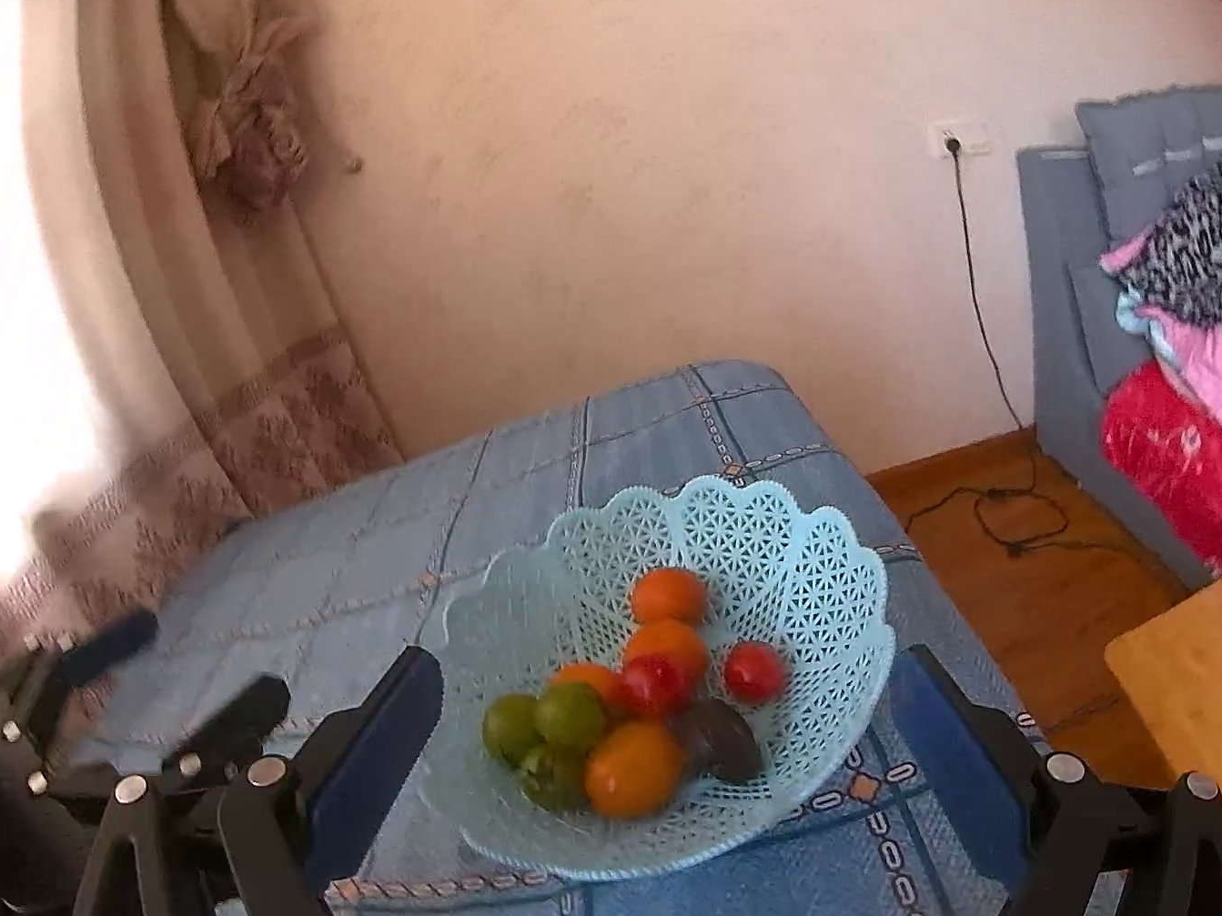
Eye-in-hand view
Pick the item nearer the photo's left edge: the red fruit at x=755, y=673 or the green fruit at x=508, y=731? the green fruit
If the green fruit at x=508, y=731 should be pushed away from the red fruit at x=755, y=673, do the fingers go on its right or left side in the camera image? right
